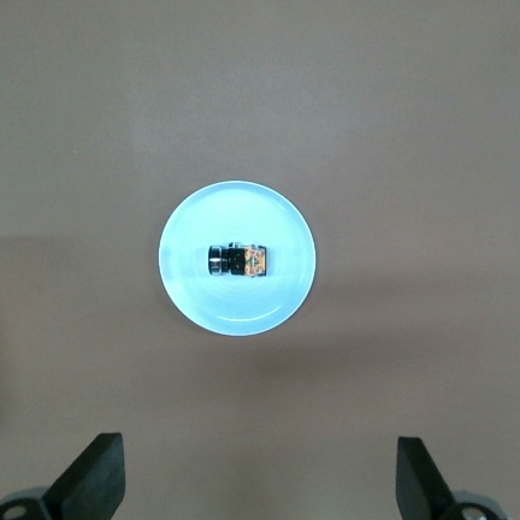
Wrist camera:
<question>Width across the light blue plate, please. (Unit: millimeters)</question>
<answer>184 mm</answer>
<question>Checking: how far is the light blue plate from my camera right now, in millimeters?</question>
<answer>555 mm</answer>
